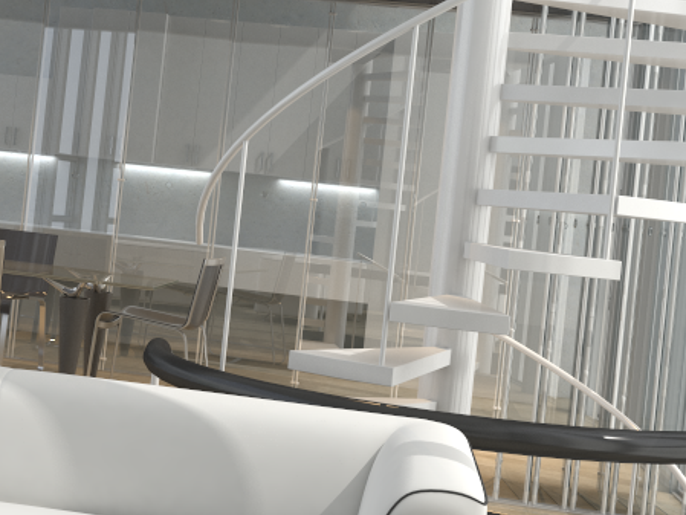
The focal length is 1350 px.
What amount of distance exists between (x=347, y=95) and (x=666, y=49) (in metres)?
4.25

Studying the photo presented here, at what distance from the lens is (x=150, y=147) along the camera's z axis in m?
9.22

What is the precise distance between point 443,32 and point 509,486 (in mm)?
3488

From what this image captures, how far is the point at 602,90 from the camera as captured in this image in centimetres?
496

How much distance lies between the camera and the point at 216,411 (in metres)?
3.72

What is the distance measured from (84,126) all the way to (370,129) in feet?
6.45

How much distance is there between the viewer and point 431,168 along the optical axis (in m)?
9.19

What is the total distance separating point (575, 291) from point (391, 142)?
9.26 feet

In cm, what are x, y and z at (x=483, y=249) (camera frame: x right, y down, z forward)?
(47, -3, 468)

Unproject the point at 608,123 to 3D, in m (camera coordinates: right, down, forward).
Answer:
(1.22, -0.63, 6.44)

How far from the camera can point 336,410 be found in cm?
380

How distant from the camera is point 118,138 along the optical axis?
921 centimetres

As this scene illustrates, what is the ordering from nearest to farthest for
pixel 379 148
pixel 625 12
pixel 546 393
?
pixel 625 12, pixel 546 393, pixel 379 148

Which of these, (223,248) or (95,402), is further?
(223,248)

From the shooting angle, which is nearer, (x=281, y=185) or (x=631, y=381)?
(x=631, y=381)

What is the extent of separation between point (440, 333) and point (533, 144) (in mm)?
779

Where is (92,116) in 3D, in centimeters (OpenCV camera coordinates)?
(-173, -97, 923)

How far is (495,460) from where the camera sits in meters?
7.14

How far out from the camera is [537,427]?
4.13 metres

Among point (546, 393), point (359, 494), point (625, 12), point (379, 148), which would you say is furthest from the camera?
point (379, 148)

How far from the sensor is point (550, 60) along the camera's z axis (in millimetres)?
6840

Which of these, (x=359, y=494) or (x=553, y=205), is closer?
(x=359, y=494)

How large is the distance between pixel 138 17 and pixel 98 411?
590 cm
